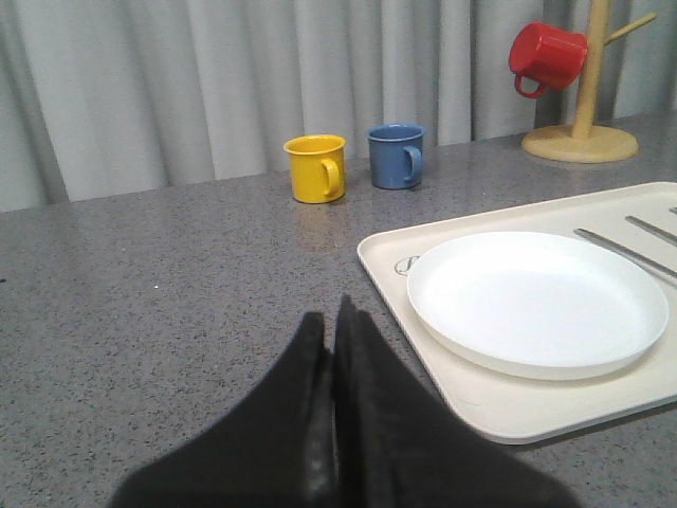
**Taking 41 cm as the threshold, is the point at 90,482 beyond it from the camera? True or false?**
false

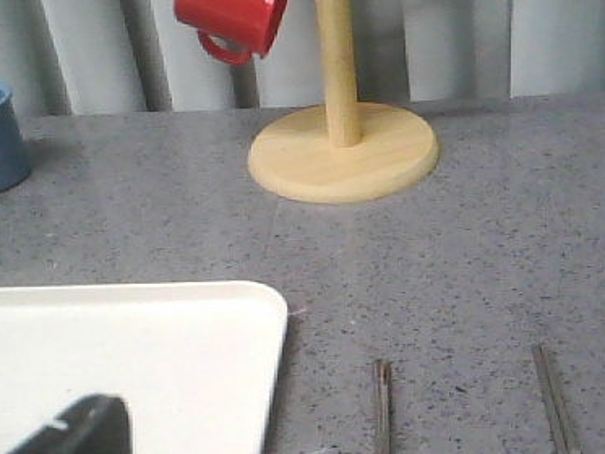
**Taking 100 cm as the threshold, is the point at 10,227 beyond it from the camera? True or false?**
false

